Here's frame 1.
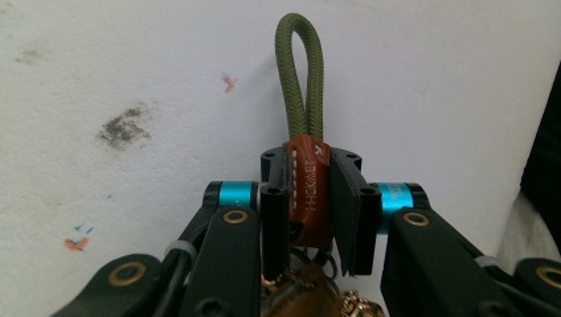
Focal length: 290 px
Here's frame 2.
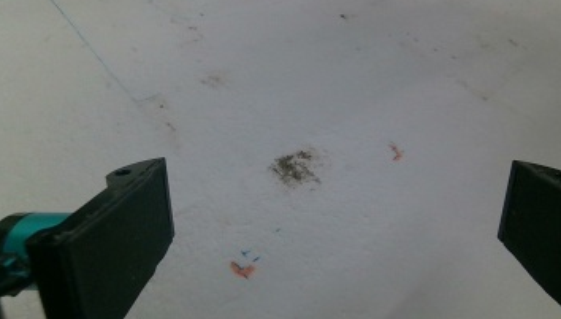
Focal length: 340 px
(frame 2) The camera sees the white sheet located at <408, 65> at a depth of 23 cm.
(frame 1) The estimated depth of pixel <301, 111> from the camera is 10 cm.
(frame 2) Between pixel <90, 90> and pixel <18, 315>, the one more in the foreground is pixel <18, 315>.
